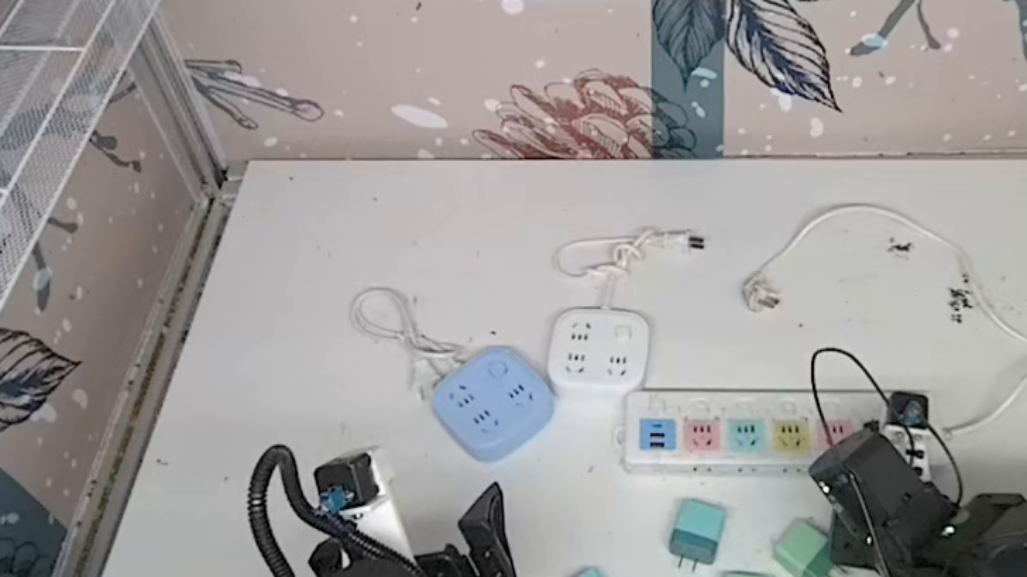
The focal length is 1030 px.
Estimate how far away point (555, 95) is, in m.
1.210
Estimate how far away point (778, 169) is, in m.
1.245
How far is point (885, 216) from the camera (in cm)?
116.0
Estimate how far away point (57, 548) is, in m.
0.981
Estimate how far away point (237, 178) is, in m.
1.243
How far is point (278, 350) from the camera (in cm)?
107.9
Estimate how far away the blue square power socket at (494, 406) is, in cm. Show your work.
Endpoints: (455, 444), (532, 367)
Physical size ~ 10.4 cm
Size in pixels = sqrt((532 - 455)**2 + (444 - 367)**2) = 109 px
Distance from the camera = focal length * physical size / size in pixels = 1030 * 10.4 / 109 = 98.3 cm
